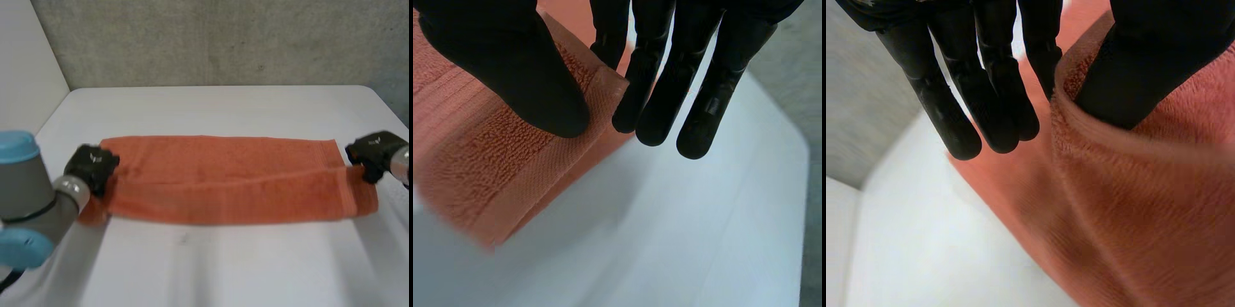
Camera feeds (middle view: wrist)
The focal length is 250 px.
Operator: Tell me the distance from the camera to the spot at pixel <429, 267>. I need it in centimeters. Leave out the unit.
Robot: 14.9
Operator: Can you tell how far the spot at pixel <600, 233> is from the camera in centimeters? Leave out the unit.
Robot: 21.0
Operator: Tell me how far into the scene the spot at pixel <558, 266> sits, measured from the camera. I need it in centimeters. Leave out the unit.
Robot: 18.6
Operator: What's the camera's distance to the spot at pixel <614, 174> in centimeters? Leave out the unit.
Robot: 23.1
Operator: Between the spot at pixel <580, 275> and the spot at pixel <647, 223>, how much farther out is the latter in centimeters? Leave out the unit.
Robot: 4.2
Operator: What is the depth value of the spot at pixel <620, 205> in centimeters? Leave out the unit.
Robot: 22.6
